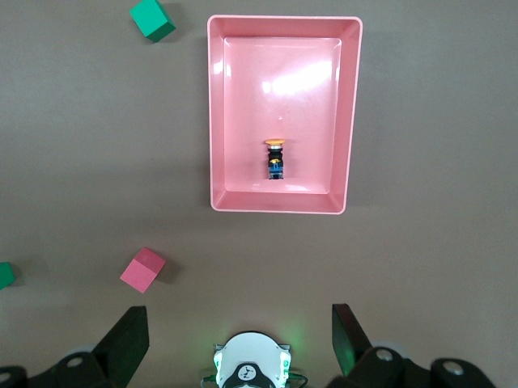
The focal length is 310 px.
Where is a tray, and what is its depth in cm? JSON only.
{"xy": [215, 121], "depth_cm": 57.1}
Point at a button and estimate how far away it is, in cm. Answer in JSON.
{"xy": [275, 159], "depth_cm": 59.7}
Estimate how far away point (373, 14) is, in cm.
55.7
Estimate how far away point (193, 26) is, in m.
0.575
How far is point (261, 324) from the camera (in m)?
0.745
